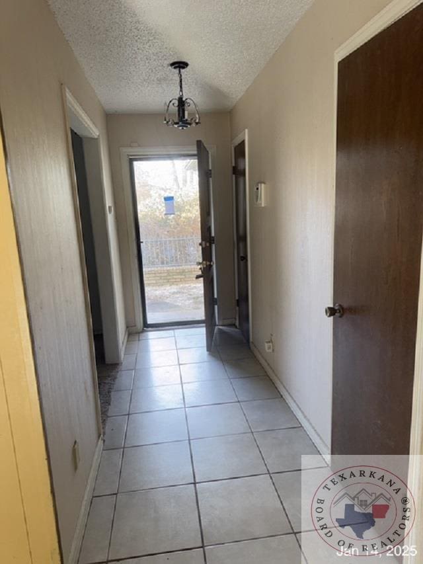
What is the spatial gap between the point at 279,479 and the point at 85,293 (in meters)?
1.49

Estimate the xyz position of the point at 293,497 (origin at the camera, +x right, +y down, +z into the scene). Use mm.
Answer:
(405, 1070, 1853)

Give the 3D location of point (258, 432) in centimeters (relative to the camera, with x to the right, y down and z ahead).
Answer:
(30, 96, 239)

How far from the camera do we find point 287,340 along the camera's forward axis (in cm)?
267

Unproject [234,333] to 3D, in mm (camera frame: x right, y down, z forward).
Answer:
(258, 584, 4227)

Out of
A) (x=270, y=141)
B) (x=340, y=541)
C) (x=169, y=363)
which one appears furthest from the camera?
(x=169, y=363)

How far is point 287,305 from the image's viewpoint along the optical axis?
2.60 metres

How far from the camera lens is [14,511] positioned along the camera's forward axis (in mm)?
1370

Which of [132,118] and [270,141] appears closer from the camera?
[270,141]

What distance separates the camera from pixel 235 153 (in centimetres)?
393

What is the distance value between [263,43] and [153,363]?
2.70 metres

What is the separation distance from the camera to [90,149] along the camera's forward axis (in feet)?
10.6

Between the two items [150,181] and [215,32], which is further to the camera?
[150,181]

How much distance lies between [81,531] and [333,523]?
115 centimetres

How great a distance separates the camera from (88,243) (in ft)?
14.0

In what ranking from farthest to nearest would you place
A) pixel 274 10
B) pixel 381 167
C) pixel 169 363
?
pixel 169 363, pixel 274 10, pixel 381 167

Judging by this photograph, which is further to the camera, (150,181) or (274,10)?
(150,181)

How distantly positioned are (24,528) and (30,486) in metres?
0.18

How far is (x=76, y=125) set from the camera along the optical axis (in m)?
2.64

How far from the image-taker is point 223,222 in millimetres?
4250

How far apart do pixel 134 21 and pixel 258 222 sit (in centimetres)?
167

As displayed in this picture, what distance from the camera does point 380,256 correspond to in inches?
55.2

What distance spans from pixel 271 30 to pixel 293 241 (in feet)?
4.03
